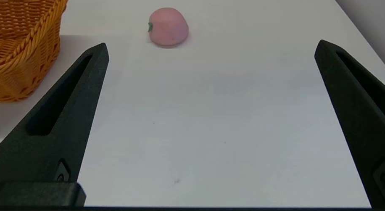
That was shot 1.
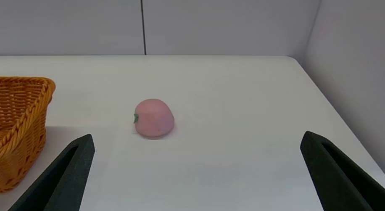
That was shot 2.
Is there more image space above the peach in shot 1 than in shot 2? no
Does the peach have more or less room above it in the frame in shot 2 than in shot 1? more
